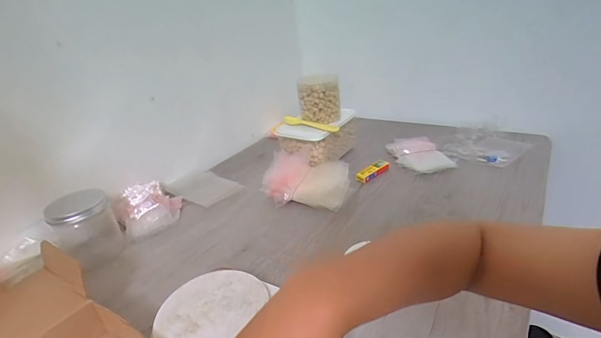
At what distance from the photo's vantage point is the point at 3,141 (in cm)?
54.3

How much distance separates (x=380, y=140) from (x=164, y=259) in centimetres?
60.1

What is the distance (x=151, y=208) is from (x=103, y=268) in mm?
132

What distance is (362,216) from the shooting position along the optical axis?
64.7cm

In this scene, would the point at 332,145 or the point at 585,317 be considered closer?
the point at 585,317

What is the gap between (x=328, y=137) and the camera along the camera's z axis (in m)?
0.783

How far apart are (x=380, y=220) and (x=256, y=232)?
226 millimetres

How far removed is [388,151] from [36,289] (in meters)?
0.720

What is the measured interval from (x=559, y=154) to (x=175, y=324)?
966 millimetres

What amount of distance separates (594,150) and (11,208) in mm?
1239

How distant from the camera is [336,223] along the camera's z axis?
0.619 meters

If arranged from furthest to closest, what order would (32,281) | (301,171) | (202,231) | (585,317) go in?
1. (301,171)
2. (202,231)
3. (32,281)
4. (585,317)

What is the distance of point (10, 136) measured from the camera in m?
0.556

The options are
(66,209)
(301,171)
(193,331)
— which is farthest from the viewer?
(301,171)

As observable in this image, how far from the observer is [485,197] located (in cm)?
68.4

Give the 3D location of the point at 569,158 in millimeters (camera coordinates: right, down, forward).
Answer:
(688, -26, 890)

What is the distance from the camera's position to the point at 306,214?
25.56 inches

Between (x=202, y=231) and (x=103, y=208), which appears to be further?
(x=202, y=231)

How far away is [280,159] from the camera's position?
2.381 feet

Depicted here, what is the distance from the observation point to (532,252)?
28.1 cm

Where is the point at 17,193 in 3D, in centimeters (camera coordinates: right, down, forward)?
(-46.6, 4.0, 57.4)

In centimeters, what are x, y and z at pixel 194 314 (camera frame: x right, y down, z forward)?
(-12.9, 17.5, 42.0)

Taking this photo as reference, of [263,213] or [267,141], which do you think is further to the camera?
[267,141]
